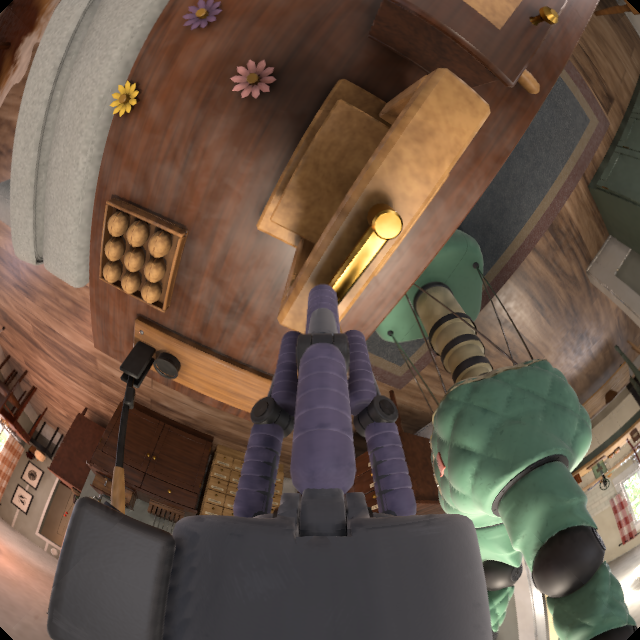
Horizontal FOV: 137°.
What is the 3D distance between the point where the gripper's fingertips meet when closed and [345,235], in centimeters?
6.2

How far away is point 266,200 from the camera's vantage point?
0.296m

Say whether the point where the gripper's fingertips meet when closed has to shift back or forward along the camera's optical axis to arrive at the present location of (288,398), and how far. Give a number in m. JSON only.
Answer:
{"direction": "back", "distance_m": 0.025}

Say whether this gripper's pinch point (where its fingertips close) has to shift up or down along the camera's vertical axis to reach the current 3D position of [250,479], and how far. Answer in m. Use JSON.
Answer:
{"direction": "down", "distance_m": 0.047}

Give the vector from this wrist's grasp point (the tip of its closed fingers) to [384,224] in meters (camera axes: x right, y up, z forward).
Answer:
(0.030, 0.057, -0.009)

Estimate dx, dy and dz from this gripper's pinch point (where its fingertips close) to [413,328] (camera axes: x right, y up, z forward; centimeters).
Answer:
(40.3, -2.7, 97.7)

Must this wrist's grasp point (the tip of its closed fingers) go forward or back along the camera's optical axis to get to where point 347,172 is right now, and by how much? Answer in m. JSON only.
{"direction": "forward", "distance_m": 0.074}

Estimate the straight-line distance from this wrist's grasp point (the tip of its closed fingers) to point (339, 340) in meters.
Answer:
0.051

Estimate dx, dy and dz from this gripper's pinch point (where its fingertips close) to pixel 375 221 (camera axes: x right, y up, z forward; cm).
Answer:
(2.5, 5.8, -1.0)

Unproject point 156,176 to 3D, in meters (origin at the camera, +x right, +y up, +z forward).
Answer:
(-0.214, 0.188, 0.269)

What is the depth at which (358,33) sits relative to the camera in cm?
17.0

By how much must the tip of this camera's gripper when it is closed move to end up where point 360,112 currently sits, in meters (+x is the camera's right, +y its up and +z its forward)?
(0.032, 0.182, 0.041)

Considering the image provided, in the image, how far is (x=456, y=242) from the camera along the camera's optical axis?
0.912m

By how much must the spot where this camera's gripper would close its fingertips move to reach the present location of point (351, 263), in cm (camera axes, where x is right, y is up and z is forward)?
(1.5, 3.9, 0.5)

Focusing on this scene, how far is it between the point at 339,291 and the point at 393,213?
5.2 cm

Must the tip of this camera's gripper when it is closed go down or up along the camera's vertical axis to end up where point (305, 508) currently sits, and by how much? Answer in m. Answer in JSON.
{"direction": "down", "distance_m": 0.023}

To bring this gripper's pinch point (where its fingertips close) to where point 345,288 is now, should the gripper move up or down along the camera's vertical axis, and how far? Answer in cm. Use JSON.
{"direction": "up", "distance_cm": 2.7}

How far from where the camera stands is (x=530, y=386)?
16.21 inches
